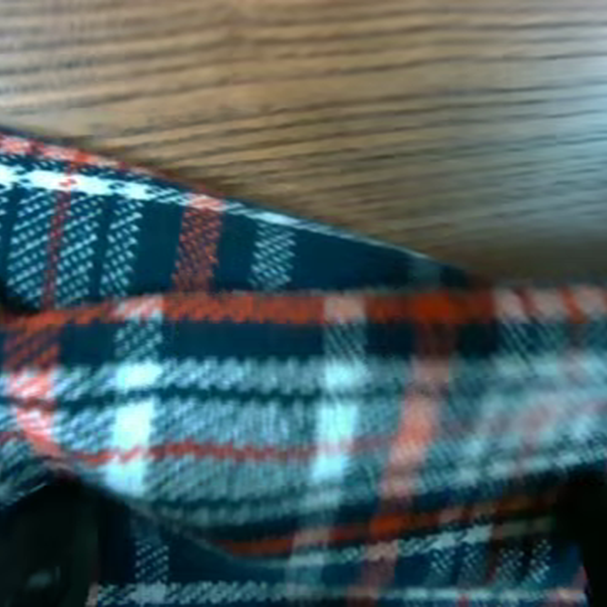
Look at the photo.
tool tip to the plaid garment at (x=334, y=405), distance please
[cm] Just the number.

1.6

